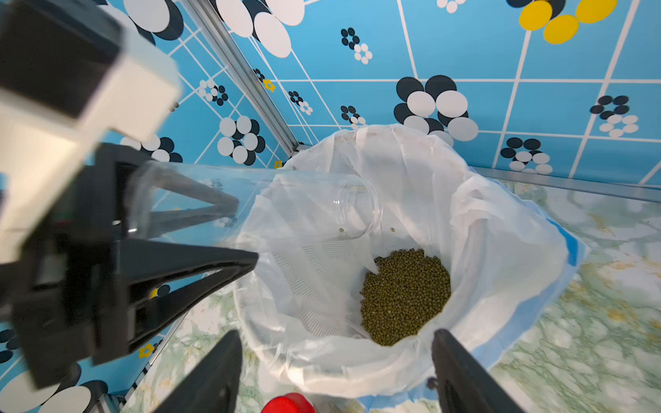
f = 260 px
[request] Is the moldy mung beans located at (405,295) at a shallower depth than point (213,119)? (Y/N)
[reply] Y.
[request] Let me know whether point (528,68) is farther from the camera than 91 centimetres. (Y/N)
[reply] N.
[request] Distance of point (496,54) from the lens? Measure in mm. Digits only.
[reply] 378
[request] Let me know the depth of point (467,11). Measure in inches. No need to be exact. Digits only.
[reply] 14
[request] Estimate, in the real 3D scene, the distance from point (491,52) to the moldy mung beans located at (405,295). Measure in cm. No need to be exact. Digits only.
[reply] 37
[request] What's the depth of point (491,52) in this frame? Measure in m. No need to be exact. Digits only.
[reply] 0.38
